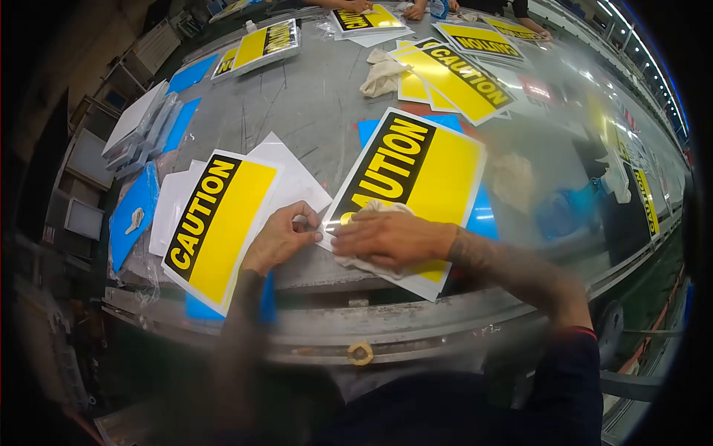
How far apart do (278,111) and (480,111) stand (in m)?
0.536

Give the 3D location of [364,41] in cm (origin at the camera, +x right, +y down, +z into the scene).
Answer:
(5.0, -63.6, 60.4)

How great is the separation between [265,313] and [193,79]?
1.031 metres

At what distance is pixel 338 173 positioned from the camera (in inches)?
18.28

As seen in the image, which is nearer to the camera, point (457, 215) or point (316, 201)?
point (457, 215)

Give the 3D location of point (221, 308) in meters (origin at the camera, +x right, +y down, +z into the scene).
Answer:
(-0.269, 0.175, 0.400)

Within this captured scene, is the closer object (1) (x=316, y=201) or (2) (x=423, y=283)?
(2) (x=423, y=283)

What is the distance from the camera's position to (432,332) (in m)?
0.329

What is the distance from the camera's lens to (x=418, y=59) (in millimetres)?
544

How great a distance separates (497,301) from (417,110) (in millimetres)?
459

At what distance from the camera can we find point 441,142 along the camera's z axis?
44.9 centimetres

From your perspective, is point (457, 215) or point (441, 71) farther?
point (441, 71)

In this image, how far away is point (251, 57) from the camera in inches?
22.23

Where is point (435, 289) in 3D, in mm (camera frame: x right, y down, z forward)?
(149, 112, 367)

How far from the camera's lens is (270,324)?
1.232 feet

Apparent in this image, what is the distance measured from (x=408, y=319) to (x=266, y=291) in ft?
0.887

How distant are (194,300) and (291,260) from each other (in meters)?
0.262

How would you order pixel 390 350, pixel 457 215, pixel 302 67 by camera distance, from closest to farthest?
pixel 390 350 → pixel 457 215 → pixel 302 67

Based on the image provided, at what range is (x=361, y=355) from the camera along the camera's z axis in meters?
0.318

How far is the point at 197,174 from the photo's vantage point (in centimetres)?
50.6

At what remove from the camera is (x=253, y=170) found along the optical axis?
48.9 cm

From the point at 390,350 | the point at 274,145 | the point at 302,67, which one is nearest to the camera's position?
the point at 390,350

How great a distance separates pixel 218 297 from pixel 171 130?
0.655 m
